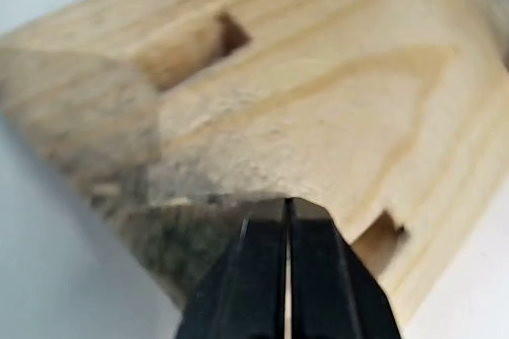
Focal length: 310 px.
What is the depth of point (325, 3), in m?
0.121
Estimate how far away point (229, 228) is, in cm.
9.1
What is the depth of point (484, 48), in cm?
14.9
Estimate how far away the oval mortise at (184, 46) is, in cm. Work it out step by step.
Real size ≈ 3.7 cm
Endpoints: (142, 71), (233, 19)
Apparent size = sqrt((233 - 142)^2 + (71 - 19)^2) = 105 px
Depth = focal length * real size / apparent size = 310 * 3.7 / 105 = 10.9 cm
